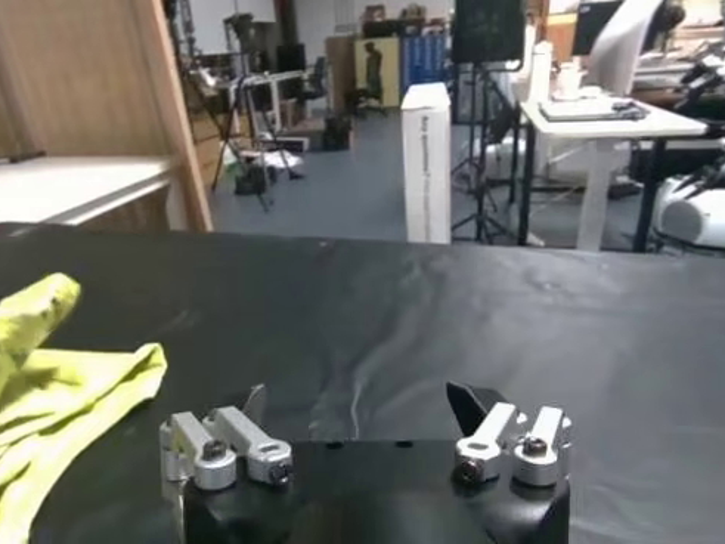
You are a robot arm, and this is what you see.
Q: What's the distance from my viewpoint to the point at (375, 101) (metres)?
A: 6.212
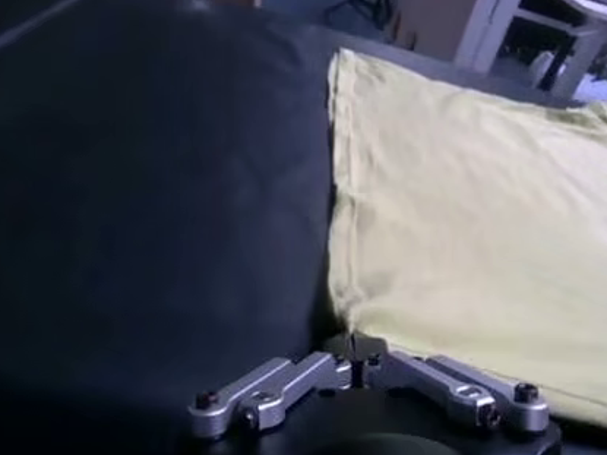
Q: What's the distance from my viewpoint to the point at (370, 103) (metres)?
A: 0.507
